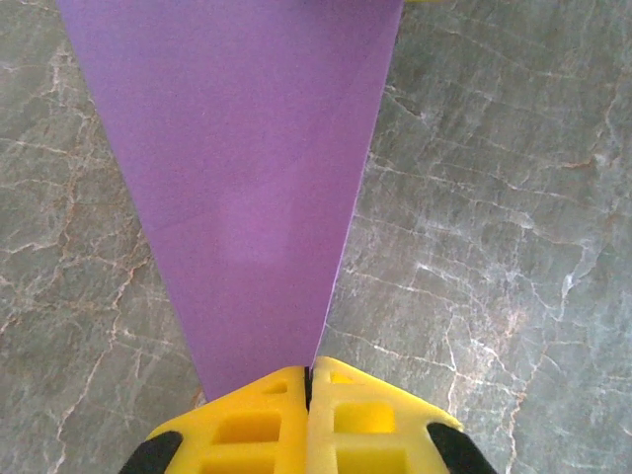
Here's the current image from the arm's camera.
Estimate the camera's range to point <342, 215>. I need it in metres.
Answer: Roughly 0.116m from the viewpoint.
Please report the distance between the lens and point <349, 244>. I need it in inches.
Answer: Around 4.5in.
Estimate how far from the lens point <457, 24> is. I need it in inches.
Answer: Maybe 5.2in.
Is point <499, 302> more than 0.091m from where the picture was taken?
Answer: Yes
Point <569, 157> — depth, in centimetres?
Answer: Maybe 12.5cm.
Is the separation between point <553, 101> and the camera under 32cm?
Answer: Yes
